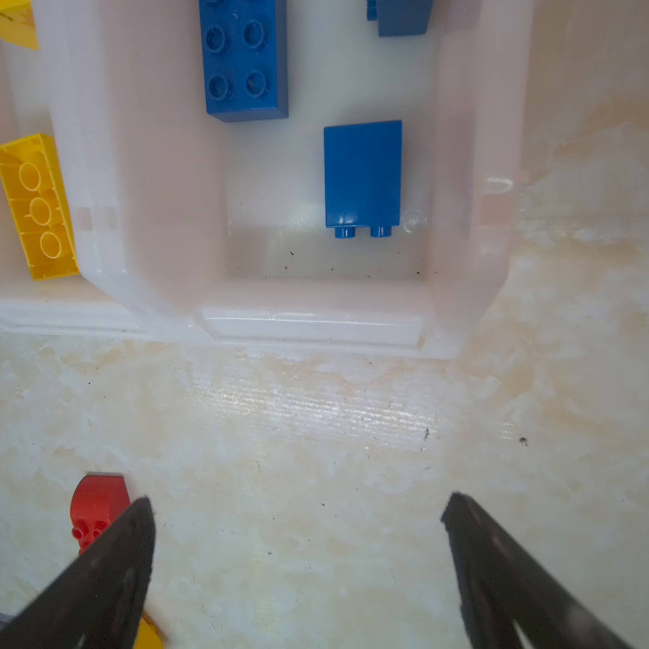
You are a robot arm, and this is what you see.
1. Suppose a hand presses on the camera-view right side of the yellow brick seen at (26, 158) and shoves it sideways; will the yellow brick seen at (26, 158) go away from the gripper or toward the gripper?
away from the gripper
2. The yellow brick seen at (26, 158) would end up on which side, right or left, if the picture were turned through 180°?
right
